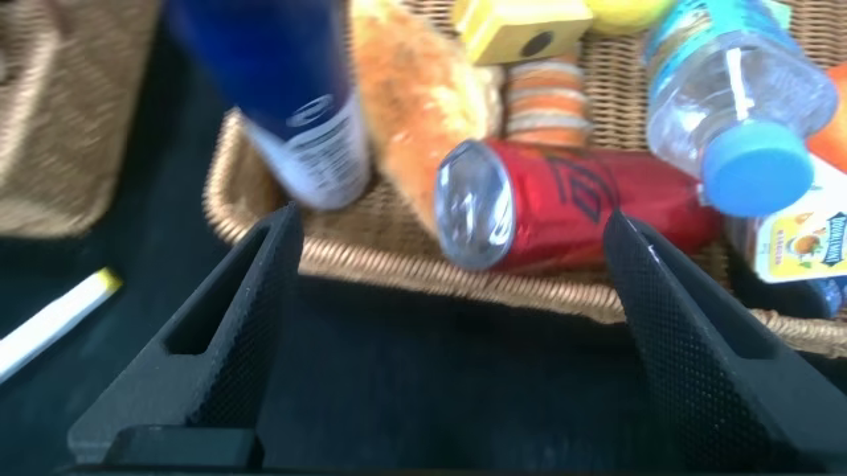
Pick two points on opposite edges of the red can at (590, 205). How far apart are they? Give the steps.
True size ≈ 12.8 cm
Endpoints: (436, 205), (702, 205)
Size in pixels = 702 - 436 = 266 px
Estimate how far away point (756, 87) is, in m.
0.169
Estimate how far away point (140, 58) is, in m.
0.282
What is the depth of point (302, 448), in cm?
23.6
